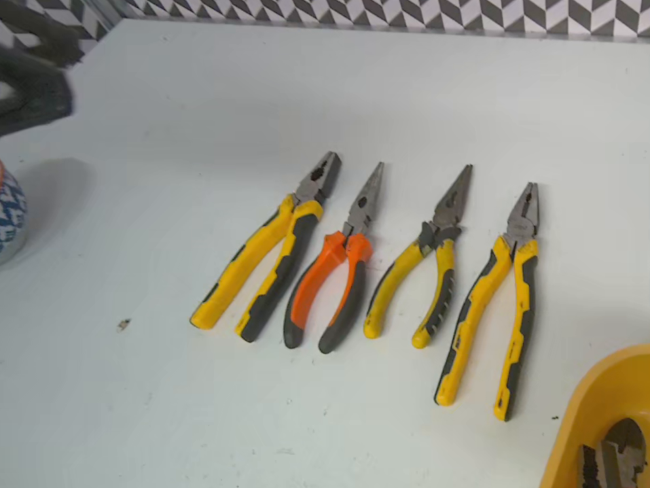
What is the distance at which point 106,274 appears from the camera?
48.3cm

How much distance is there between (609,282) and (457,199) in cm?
13.8

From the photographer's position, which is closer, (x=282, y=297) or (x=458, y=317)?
(x=458, y=317)

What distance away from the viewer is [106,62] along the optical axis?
2.433 feet

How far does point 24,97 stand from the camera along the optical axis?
0.22 metres

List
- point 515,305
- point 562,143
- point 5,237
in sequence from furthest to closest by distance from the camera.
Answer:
point 5,237 → point 562,143 → point 515,305

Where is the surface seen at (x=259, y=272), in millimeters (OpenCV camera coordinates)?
(-47, 23, 415)

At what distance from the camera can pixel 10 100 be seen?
217 millimetres

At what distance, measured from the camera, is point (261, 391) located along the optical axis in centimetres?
35.3

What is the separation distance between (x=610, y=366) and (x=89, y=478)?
0.35 m

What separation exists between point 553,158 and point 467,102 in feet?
0.38

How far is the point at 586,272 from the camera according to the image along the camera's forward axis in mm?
292

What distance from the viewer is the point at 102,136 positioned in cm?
62.6

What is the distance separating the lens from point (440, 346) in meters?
0.31

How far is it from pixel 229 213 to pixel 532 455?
33.3 cm

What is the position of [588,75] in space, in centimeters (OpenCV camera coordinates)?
(25.6, -16.0, 40.3)

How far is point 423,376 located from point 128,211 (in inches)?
13.56

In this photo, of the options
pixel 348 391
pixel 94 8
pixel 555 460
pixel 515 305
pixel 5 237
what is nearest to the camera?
pixel 555 460

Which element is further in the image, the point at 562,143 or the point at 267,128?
the point at 267,128

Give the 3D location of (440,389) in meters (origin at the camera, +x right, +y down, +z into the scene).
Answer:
(0.073, 0.088, 0.283)

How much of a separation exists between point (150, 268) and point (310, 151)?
0.17 m

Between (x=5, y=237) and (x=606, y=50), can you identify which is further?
(x=5, y=237)

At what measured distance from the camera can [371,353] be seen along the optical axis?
331 mm
